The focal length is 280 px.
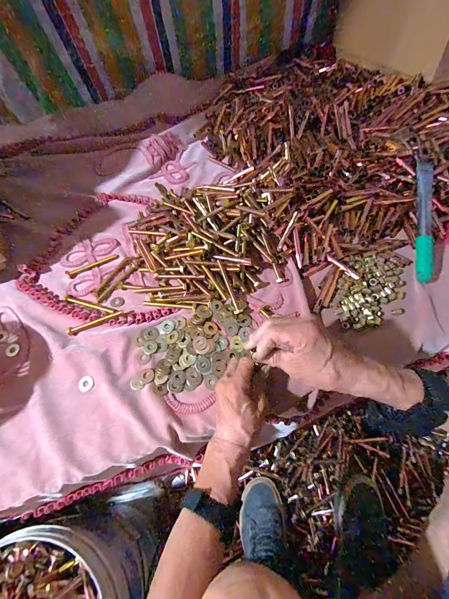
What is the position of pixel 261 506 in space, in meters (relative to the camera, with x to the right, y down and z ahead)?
(0.081, 0.456, 0.622)

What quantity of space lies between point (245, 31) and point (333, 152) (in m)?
0.57

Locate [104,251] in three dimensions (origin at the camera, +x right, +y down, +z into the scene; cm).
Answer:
(-25.5, -10.1, 60.2)

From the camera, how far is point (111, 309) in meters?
0.54

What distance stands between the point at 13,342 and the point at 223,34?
103.7cm

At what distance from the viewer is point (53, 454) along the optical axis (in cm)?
43.2

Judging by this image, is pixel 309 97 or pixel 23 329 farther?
pixel 309 97

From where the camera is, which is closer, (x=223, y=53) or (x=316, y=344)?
(x=316, y=344)

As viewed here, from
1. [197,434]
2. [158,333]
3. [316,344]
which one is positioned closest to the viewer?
[316,344]

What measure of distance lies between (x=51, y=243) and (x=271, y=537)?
770 mm

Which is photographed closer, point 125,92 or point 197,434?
point 197,434

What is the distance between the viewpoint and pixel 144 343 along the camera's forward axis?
1.662ft

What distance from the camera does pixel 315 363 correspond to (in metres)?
0.32

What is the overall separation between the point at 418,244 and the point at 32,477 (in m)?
0.77

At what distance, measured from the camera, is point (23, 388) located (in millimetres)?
483

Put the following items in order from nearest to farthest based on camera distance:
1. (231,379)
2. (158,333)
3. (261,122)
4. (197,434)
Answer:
(231,379), (197,434), (158,333), (261,122)

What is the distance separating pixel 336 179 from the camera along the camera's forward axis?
0.62 m

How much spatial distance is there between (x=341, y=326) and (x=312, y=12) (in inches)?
40.35

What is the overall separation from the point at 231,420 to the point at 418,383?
9.18 inches

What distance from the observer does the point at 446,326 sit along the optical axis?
0.49m

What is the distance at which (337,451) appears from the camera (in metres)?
0.70

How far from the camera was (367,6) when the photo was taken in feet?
2.61

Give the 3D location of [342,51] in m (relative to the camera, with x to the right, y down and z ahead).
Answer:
(0.381, -0.804, 0.913)
